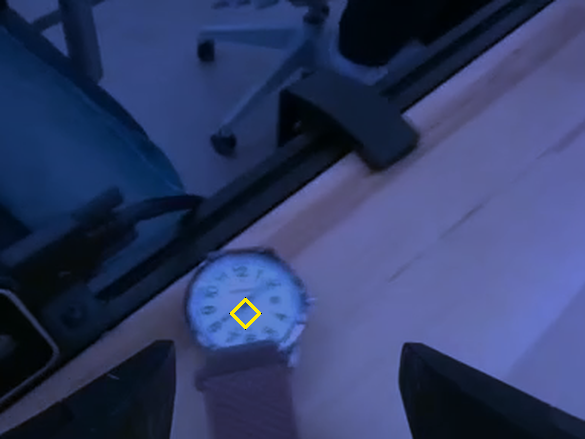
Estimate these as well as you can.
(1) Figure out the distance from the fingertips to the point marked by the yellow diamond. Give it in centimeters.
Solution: 5.2 centimeters.
